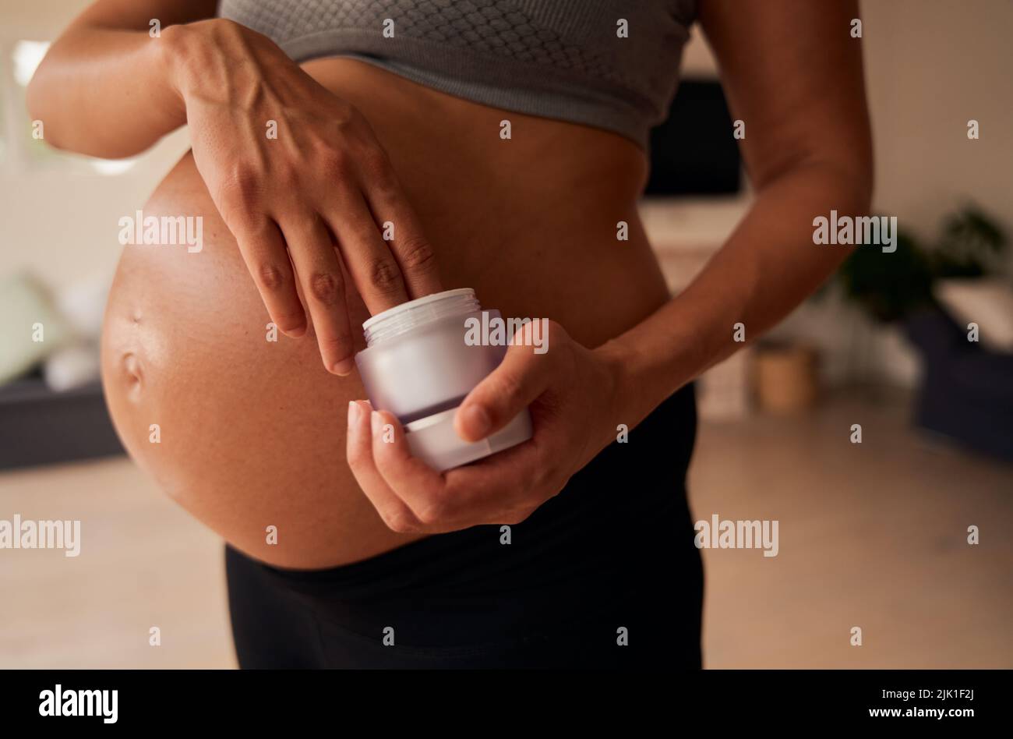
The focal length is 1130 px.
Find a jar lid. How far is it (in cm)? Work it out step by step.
Position in the image: (456, 448)
Edge pixels: (408, 444), (530, 434)
Size in the image = √((530 - 408)² + (444 - 434)²) = 122 px
Physical size ≈ 5.5 cm
Depth = focal length × physical size / size in the image = 1130 × 5.5 / 122 = 50.9 cm
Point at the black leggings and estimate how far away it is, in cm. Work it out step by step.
Position in the image: (513, 589)
Edge pixels: (237, 646), (691, 536)
Size in the image = √((691 - 237)² + (646 - 536)²) = 467 px
Physical size ≈ 27.8 cm
Depth = focal length × physical size / size in the image = 1130 × 27.8 / 467 = 67.3 cm
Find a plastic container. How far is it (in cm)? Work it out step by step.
Position in the image: (432, 375)
Edge pixels: (402, 304), (471, 461)
Size in the image = √((471 - 402)² + (461 - 304)²) = 171 px
Physical size ≈ 7.8 cm
Depth = focal length × physical size / size in the image = 1130 × 7.8 / 171 = 51.5 cm
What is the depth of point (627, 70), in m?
0.702
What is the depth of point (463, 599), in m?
0.662
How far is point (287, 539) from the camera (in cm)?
67.9
